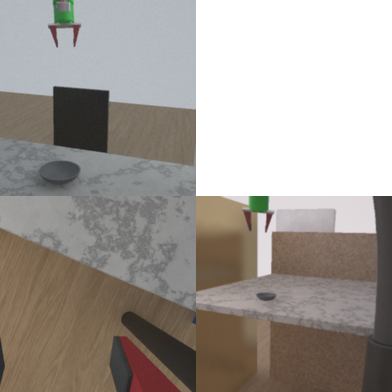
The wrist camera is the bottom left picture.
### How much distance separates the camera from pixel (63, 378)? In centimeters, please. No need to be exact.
131 cm

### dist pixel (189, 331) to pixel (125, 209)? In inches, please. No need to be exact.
46 in

